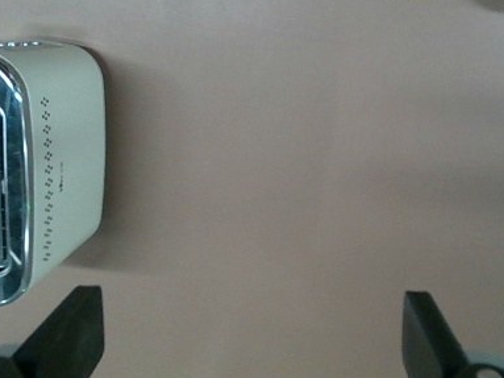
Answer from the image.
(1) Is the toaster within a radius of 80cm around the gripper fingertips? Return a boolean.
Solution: True
